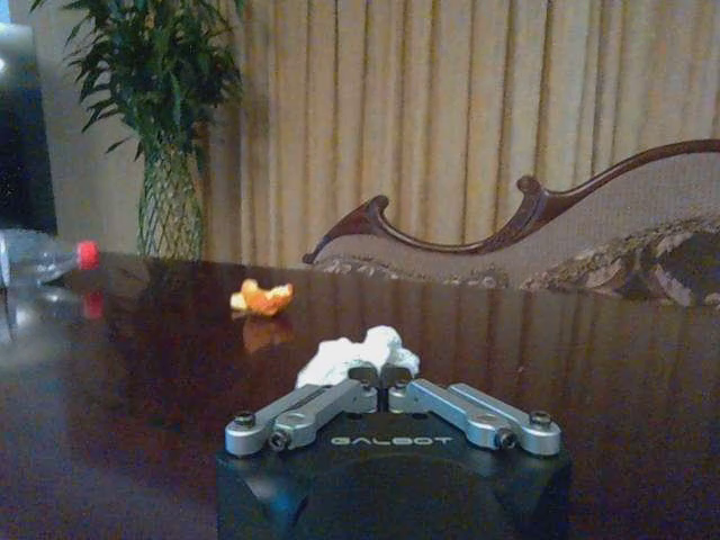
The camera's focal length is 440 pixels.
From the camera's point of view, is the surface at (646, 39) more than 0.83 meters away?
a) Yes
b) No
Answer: a
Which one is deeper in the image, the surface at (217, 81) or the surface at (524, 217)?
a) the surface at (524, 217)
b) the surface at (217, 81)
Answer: b
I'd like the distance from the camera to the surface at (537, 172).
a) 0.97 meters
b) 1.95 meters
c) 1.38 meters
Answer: b
